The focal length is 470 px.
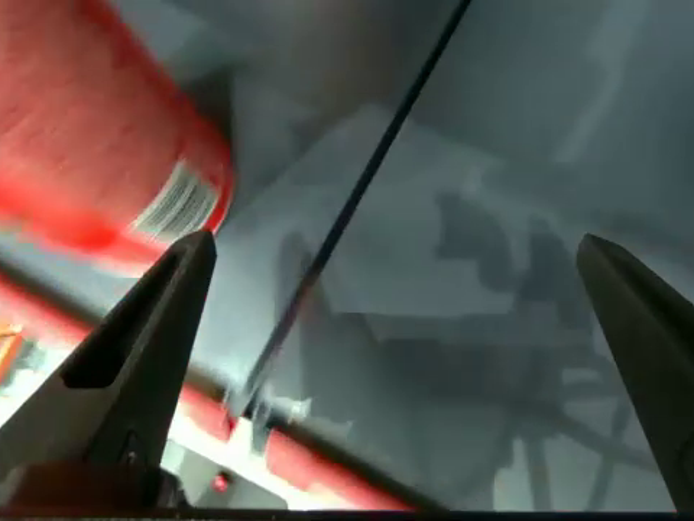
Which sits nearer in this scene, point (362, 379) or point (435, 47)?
point (362, 379)

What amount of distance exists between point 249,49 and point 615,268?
18.6cm

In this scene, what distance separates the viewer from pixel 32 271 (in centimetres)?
20.5

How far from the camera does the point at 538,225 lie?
0.190 m

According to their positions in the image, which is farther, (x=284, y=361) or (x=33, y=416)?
(x=284, y=361)

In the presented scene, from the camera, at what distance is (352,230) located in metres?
0.195

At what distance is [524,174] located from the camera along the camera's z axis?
0.196 meters

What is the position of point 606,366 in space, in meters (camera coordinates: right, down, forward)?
(0.098, 0.040, 0.174)

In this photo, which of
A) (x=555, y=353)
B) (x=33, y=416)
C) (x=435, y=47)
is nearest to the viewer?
(x=33, y=416)

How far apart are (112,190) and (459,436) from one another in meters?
0.142

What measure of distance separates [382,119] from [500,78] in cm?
5.7

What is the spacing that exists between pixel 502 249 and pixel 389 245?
4.5 centimetres

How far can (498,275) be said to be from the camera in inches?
7.31

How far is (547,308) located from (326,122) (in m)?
0.121

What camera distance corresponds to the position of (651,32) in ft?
0.687

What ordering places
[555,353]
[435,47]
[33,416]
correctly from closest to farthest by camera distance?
[33,416]
[555,353]
[435,47]

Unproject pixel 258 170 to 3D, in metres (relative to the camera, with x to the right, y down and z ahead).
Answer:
(-0.038, -0.039, 0.205)

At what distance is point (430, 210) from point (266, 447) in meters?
0.113

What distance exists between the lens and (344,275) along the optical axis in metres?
0.190

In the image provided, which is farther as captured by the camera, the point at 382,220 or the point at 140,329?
the point at 382,220

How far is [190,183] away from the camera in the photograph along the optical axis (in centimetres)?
16.9

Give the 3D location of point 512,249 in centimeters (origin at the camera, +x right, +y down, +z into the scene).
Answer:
(6.7, -0.4, 18.8)

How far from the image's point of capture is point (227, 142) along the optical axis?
0.686 ft
